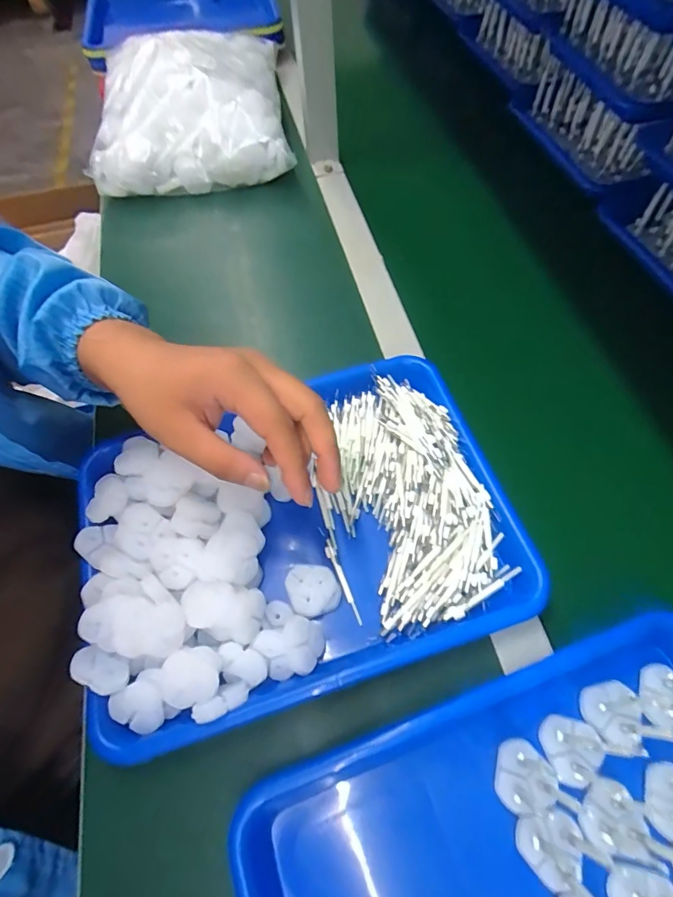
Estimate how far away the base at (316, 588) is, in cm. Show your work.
Edge pixels: (286, 591), (341, 591)
Actual span ≈ 4.2 cm
Apparent span = 341 − 286 = 55 px
Focal length ≈ 440 px
Depth = focal length × actual span ÷ apparent span = 440 × 4.2 ÷ 55 = 33.6 cm
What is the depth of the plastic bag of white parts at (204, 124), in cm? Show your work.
Edge pixels: (88, 162), (295, 161)
Actual span ≈ 28.1 cm
Apparent span = √((295 − 88)² + (162 − 161)²) = 207 px
Depth = focal length × actual span ÷ apparent span = 440 × 28.1 ÷ 207 = 59.7 cm
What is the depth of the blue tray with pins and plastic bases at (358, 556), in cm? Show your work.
Edge pixels: (84, 714), (535, 547)
Actual span ≈ 37.8 cm
Apparent span = √((535 − 84)² + (714 − 547)²) = 481 px
Depth = focal length × actual span ÷ apparent span = 440 × 37.8 ÷ 481 = 34.6 cm
